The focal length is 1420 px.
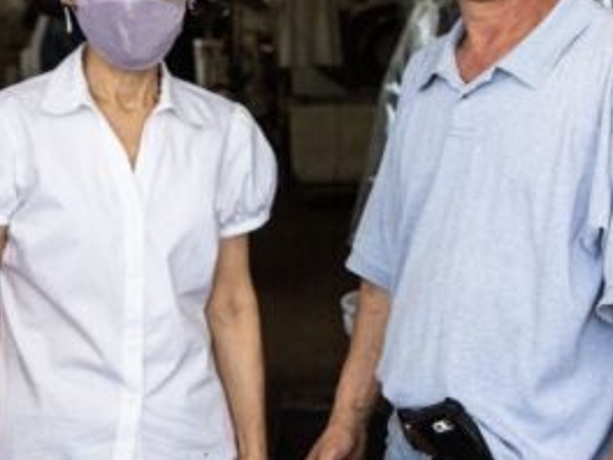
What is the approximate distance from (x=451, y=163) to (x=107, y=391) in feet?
1.96

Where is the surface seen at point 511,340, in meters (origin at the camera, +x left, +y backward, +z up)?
(-0.26, -1.78, -0.14)

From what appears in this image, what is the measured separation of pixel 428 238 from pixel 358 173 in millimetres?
8114

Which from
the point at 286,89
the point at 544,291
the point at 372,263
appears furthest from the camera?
the point at 286,89

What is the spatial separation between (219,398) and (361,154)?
784 cm

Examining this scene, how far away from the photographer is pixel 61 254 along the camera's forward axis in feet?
6.73

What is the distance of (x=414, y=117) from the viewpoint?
2.02 m

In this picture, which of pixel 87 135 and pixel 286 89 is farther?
pixel 286 89

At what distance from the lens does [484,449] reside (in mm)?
1795

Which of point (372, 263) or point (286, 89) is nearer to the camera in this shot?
point (372, 263)

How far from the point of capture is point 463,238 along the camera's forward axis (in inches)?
71.9

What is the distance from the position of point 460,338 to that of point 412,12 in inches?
88.1

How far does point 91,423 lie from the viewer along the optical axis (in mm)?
2047

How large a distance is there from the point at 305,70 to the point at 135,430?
822cm

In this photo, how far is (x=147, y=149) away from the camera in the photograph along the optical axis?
208cm

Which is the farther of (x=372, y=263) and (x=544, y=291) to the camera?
(x=372, y=263)

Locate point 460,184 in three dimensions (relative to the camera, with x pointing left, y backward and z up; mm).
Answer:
(-202, -1851, 59)

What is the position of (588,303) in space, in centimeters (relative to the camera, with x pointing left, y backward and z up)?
(-35, -178, -9)

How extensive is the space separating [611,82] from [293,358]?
175 inches

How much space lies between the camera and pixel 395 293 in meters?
2.01

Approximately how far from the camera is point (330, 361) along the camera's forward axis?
240 inches

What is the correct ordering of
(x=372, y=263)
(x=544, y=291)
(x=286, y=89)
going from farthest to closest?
(x=286, y=89), (x=372, y=263), (x=544, y=291)

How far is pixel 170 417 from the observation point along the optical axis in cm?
207
